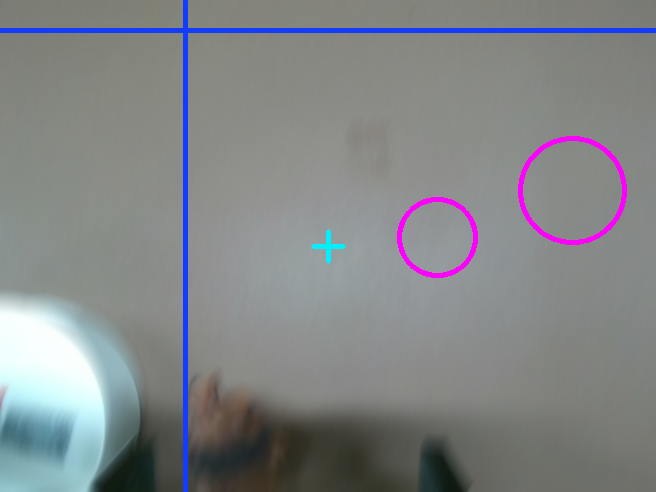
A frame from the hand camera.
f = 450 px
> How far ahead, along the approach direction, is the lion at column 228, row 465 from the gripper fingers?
0.8 cm.
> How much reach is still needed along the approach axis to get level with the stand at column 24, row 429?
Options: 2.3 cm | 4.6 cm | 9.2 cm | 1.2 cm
4.6 cm
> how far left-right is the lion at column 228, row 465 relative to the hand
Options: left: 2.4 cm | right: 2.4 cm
left: 2.4 cm
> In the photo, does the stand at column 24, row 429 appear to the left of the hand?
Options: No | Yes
Yes
